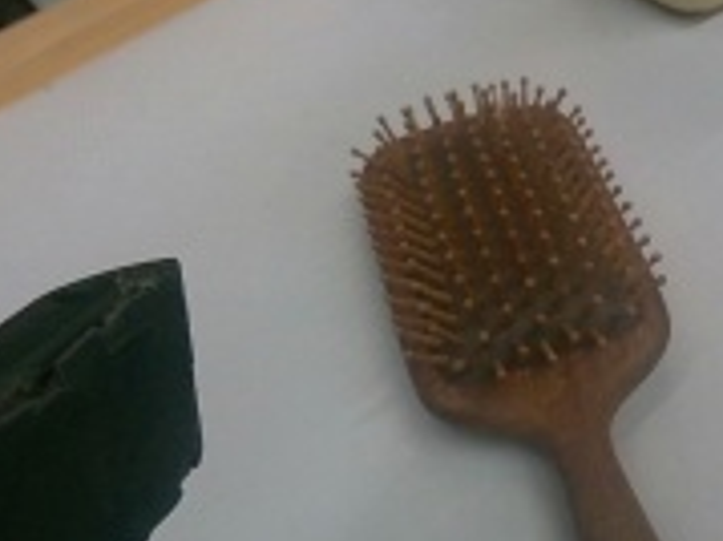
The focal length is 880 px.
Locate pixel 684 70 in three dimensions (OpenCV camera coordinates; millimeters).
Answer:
(132, -83, 343)

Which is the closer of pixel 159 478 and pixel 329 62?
pixel 159 478

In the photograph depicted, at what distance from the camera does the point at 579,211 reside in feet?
0.909

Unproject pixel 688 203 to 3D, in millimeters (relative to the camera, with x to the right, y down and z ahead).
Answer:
(118, -24, 302)

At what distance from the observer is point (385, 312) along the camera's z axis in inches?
12.08

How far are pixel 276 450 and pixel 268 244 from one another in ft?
0.284

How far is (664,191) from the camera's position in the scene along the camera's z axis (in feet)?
1.010

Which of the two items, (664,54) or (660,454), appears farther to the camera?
(664,54)

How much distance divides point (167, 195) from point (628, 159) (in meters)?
0.182

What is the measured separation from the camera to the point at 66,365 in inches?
2.98

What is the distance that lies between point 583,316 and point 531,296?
1.7 centimetres

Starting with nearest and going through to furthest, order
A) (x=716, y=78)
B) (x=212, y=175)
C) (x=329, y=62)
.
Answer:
1. (x=716, y=78)
2. (x=212, y=175)
3. (x=329, y=62)

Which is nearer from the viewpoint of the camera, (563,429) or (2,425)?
(2,425)

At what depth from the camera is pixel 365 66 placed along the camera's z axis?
0.393 meters

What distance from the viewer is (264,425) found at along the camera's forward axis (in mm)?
292

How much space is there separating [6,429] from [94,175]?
0.333 metres

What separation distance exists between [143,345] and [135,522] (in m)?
0.016

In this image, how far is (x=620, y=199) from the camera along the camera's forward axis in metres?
0.311

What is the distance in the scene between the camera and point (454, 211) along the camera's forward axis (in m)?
0.289

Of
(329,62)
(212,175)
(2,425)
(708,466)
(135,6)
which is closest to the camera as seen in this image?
(2,425)

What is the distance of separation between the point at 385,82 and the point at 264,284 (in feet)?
0.361

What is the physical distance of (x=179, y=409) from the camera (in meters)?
0.090

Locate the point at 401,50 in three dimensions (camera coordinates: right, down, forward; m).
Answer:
(0.019, -0.098, 0.394)
